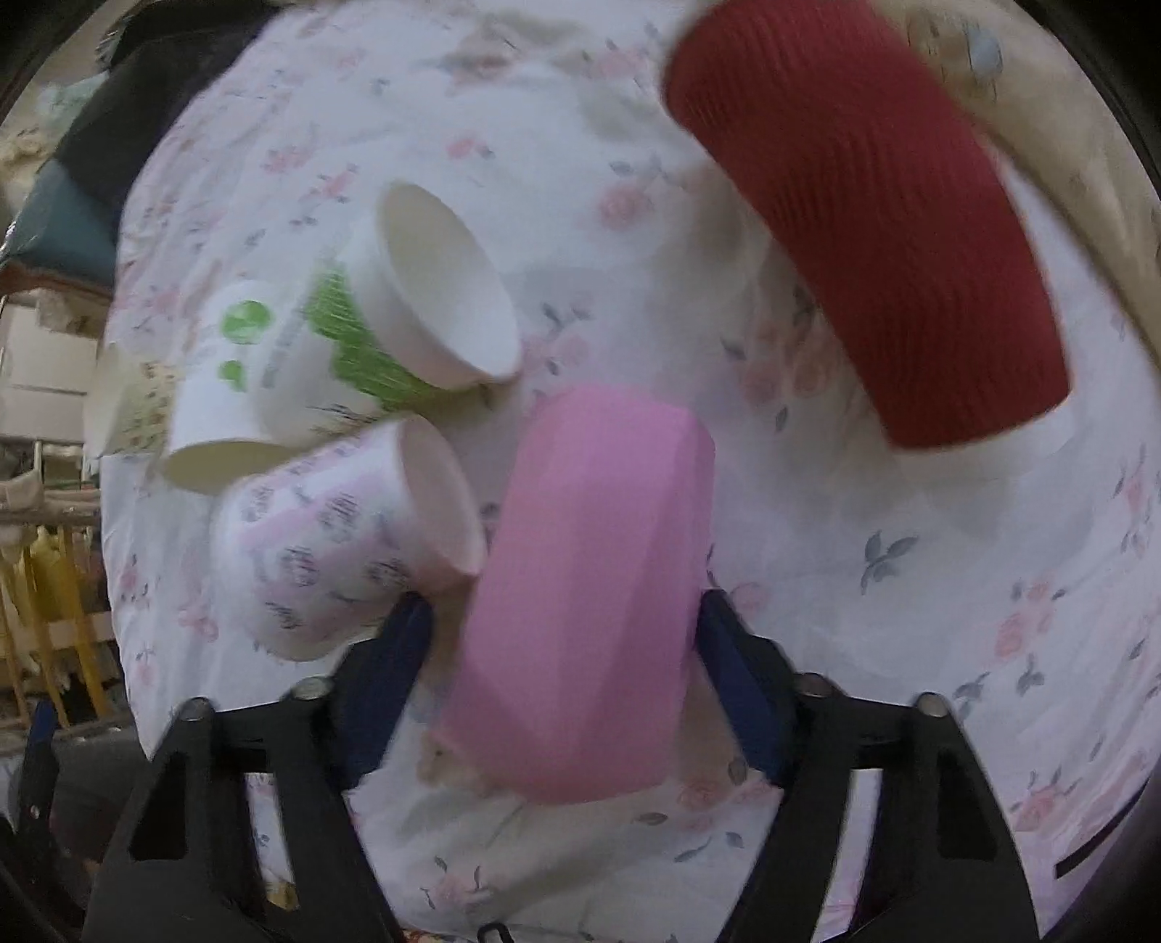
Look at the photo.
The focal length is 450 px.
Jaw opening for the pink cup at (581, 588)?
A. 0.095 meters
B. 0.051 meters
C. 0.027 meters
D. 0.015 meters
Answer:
B
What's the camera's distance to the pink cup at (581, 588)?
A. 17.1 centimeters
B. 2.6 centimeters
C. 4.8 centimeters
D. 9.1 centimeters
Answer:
D
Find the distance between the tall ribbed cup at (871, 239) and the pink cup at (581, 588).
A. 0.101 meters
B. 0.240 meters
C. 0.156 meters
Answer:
A
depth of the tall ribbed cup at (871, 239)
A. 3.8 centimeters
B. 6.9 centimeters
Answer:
B
